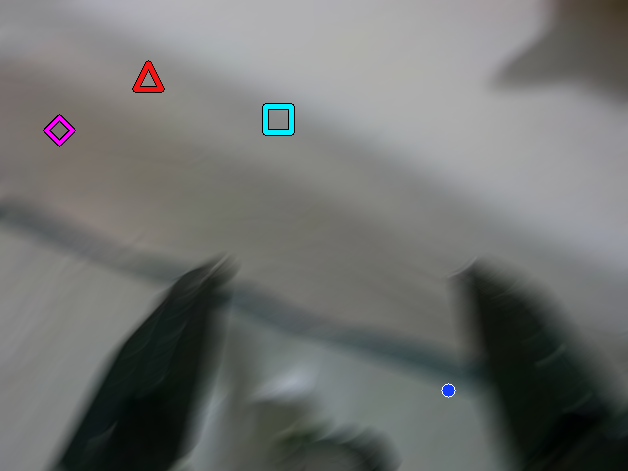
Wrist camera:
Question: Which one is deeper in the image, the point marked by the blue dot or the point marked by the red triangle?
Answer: The point marked by the blue dot.

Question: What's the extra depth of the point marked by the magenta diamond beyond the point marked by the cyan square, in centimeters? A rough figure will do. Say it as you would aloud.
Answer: Five centimetres.

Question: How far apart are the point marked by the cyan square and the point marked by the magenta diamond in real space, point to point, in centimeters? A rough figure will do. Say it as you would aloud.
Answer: Fourteen centimetres.

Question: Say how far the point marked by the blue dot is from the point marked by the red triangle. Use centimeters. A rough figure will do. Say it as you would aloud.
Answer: Fifty-seven centimetres.

